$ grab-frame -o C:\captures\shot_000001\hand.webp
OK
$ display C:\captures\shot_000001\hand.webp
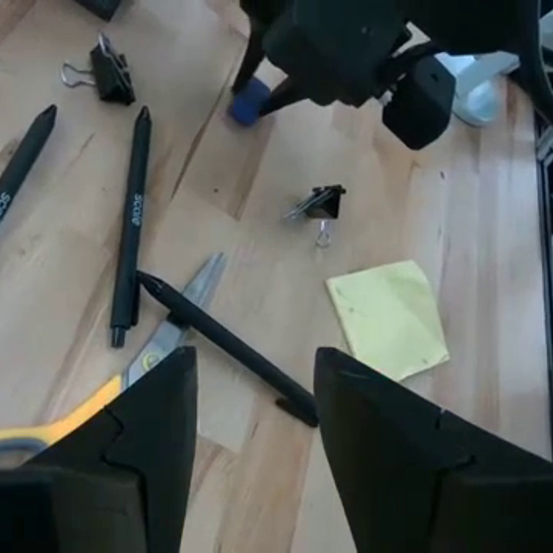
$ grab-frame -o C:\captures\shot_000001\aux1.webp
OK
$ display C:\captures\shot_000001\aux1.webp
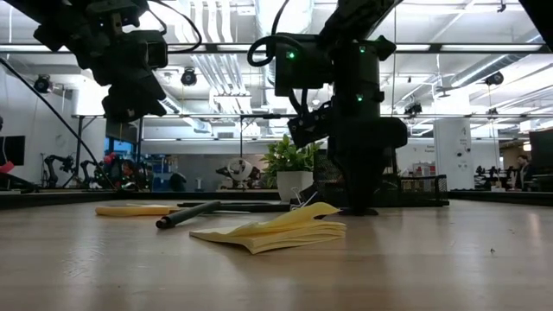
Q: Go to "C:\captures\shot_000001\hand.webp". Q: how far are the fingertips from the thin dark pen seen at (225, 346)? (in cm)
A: 15.3
